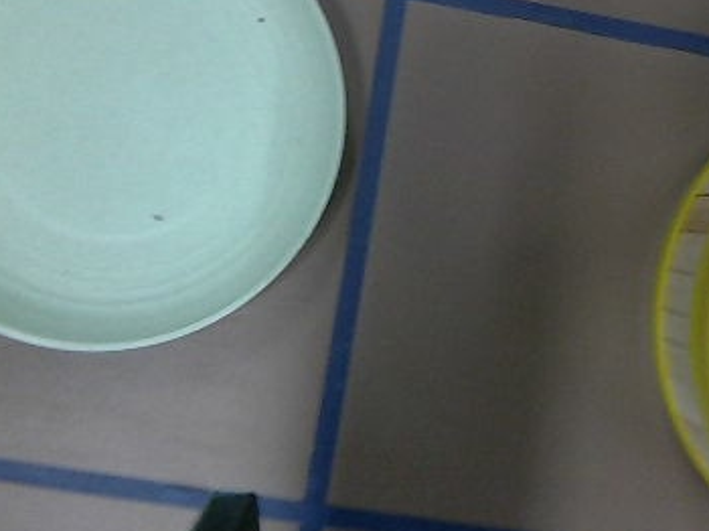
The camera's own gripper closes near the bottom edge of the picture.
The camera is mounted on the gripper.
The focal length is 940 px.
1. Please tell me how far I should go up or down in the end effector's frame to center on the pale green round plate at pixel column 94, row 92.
The TCP, moving up or down in gripper coordinates to center on the pale green round plate at pixel column 94, row 92, needs to go 6.7 centimetres up.
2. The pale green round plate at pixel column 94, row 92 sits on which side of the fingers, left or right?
With respect to the fingers, the pale green round plate at pixel column 94, row 92 is located on the left.
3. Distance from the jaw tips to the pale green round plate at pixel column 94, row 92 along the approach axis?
The approach depth from the fingertips to the pale green round plate at pixel column 94, row 92 is about 25.7 centimetres.
